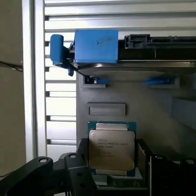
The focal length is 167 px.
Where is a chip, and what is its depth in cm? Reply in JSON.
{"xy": [112, 150], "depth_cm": 13.8}
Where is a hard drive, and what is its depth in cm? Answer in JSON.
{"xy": [149, 65], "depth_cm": 10.3}
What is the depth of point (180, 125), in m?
0.243
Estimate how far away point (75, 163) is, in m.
0.095
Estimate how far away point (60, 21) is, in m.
0.255
